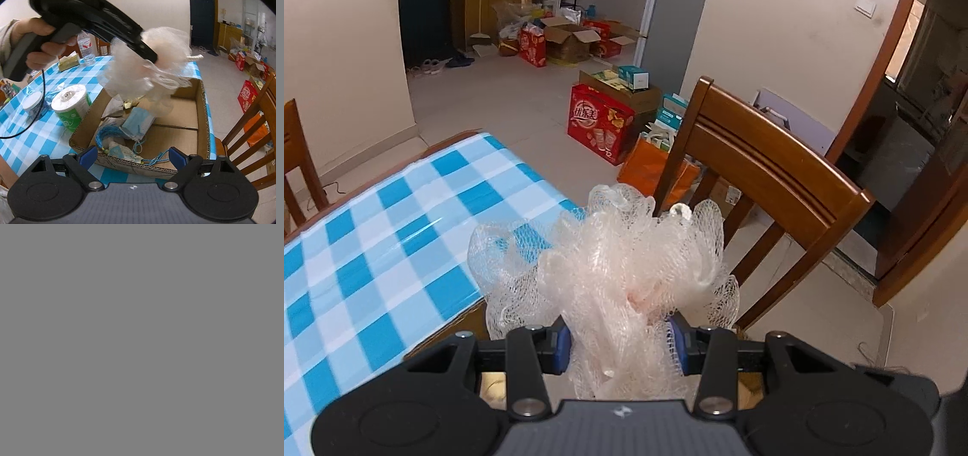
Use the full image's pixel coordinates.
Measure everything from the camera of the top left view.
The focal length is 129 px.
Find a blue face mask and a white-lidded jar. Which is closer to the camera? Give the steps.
Blue face mask: at (138, 120), depth ≈ 28.1 cm
White-lidded jar: at (33, 105), depth ≈ 36.2 cm
Comparison: 28.1 < 36.2
Answer: blue face mask
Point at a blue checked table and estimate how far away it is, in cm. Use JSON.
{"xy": [43, 134], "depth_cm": 35.0}
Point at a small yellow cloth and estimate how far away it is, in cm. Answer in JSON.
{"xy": [128, 104], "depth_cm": 33.6}
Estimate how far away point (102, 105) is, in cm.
33.3
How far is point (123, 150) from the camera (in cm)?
24.8
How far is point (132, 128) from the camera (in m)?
0.27
